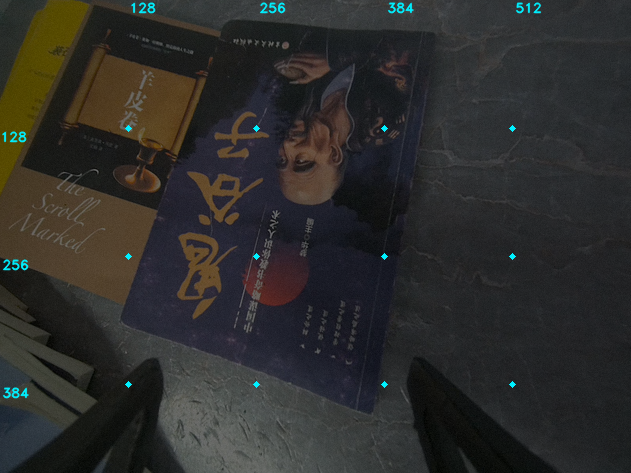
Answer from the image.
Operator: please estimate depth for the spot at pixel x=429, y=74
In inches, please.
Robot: 7 in
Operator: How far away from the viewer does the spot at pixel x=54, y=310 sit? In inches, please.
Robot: 8 in
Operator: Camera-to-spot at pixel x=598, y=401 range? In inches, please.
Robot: 5 in
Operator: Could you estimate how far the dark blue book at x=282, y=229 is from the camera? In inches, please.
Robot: 6 in
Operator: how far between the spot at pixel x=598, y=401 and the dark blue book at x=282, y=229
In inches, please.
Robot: 6 in
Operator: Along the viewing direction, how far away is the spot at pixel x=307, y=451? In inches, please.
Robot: 6 in
